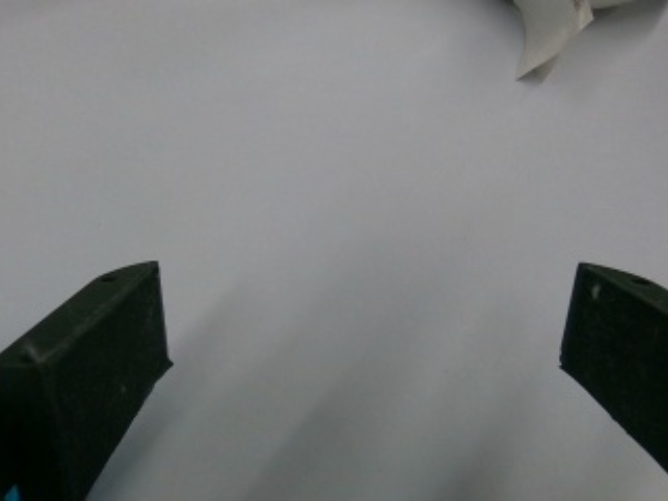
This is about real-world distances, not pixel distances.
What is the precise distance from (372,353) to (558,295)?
66mm

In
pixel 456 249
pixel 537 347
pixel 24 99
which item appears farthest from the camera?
pixel 24 99

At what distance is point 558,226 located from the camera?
0.559 ft

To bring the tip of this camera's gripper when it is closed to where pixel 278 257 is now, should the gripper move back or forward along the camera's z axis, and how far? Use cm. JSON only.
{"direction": "forward", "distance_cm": 5.2}

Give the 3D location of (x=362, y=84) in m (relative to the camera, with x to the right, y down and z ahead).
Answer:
(0.014, -0.082, 0.224)

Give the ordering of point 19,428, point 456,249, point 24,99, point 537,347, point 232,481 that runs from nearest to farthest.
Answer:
point 19,428 → point 232,481 → point 537,347 → point 456,249 → point 24,99

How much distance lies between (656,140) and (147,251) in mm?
215

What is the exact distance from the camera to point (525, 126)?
7.98 inches

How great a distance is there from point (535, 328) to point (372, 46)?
0.17m

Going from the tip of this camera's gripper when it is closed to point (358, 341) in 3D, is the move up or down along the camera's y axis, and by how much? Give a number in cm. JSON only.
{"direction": "down", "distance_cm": 2.2}

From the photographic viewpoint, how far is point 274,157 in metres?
0.20

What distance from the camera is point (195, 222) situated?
17.7 cm

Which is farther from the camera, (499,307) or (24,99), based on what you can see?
(24,99)

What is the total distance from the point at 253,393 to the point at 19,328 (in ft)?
0.28

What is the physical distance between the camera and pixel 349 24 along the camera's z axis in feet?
0.84

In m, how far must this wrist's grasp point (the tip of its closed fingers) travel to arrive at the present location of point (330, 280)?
0.05

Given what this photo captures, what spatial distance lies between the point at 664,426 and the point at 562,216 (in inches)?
4.60

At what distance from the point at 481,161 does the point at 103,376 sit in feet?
0.54

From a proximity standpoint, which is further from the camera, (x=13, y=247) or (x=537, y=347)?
(x=13, y=247)

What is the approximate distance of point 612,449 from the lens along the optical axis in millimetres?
124

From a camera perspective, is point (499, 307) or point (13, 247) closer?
point (499, 307)

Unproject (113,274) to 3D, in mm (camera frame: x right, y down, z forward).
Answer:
(-43, 5, 87)

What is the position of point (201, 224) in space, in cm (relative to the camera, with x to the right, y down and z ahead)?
(-5.2, -1.0, 17.6)

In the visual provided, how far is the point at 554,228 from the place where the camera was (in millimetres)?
170

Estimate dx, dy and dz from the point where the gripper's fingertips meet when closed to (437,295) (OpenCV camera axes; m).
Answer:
(0.028, 0.008, 0.041)

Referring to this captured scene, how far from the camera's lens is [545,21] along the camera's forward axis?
22.7 centimetres

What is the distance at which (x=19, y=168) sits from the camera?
197 millimetres
